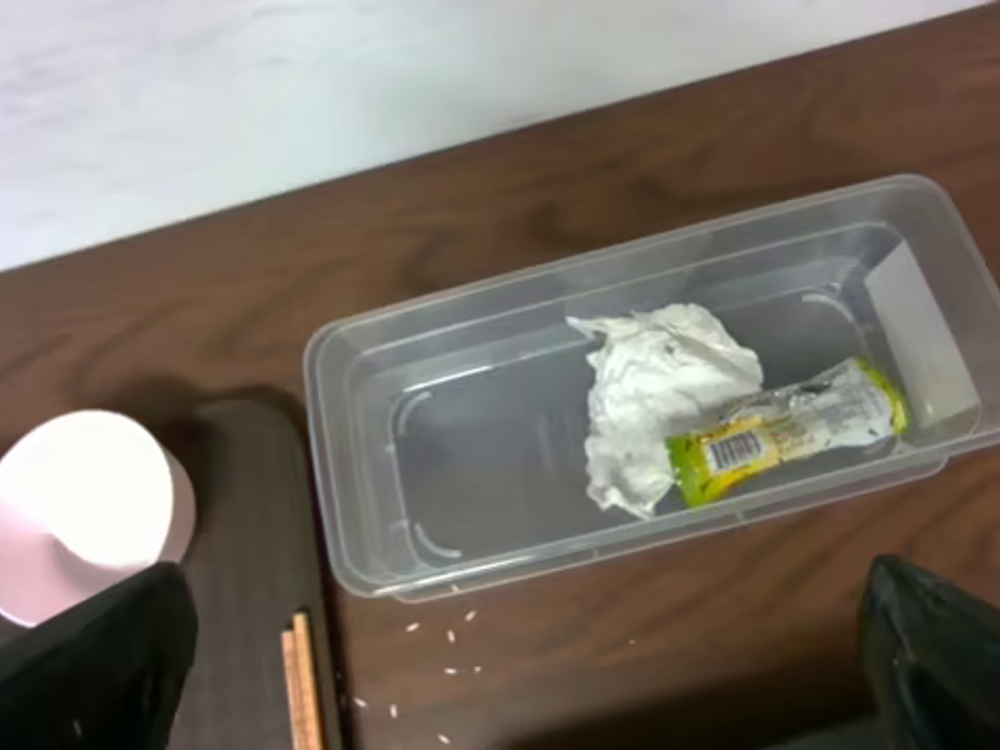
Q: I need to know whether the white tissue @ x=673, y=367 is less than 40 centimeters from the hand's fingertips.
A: Yes.
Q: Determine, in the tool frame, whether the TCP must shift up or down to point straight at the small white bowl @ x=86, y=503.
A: Down.
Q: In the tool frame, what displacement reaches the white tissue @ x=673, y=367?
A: Right by 8.8 centimeters; down by 8.4 centimeters; forward by 27.4 centimeters.
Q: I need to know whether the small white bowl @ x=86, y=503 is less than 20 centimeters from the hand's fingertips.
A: No.
